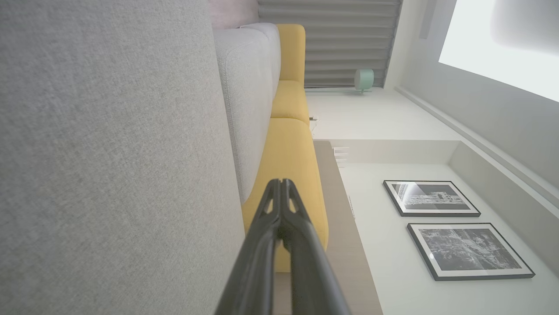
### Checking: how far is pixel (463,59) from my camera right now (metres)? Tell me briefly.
2.32 meters, roughly.

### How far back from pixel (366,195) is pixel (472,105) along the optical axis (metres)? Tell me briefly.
Roughly 0.40 meters.

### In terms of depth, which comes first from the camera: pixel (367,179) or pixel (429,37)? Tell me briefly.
Closer: pixel (367,179)

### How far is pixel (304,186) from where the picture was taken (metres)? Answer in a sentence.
I'd estimate 1.01 meters.

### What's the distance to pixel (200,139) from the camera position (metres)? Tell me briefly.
0.29 meters or so.

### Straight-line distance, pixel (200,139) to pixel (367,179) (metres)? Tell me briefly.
Straight line: 1.97 meters.

